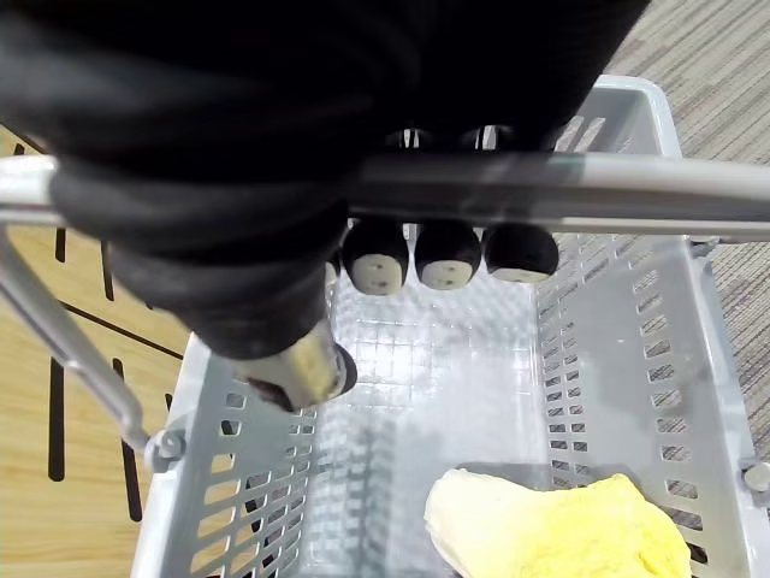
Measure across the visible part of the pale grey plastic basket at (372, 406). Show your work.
Real size ~ 26.2 cm
Edges: (172, 406), (742, 406)
Apparent size = 742 - 172 = 570 px
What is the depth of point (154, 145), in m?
0.04
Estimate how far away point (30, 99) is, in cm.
4.0
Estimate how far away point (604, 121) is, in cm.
22.7
